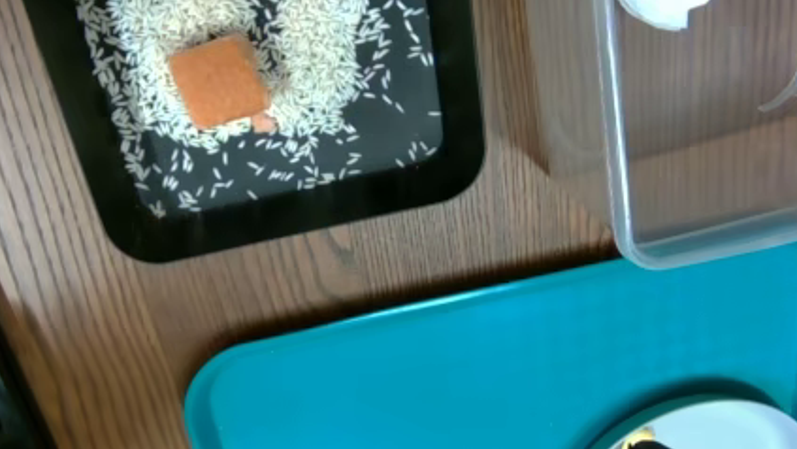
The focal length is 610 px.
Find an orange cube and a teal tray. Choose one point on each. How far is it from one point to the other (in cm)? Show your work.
Orange cube: pixel (225, 95), depth ~ 28.4 cm
Teal tray: pixel (396, 425), depth ~ 39.3 cm
Difference across the image ~ 20.6 cm
Depth difference = 39.3 - 28.4 = 10.9 cm
Total distance = sqrt(difference across the image**2 + depth difference**2) = sqrt(20.6**2 + 10.9**2) = 23.3 cm
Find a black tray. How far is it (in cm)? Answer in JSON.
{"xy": [179, 236], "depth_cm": 32.5}
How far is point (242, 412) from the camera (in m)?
0.378
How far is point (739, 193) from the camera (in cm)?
36.0
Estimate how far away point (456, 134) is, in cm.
32.3
